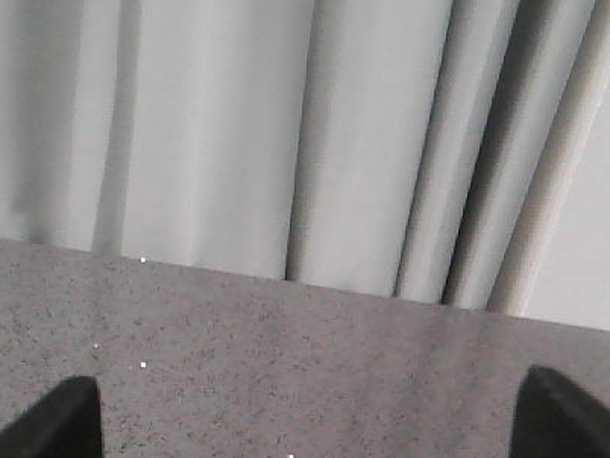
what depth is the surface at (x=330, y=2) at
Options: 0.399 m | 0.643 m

0.643 m

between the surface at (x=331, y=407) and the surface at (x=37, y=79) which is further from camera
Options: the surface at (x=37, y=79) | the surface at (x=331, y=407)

the surface at (x=37, y=79)

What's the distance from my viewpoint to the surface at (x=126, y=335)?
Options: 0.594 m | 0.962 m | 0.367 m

0.594 m

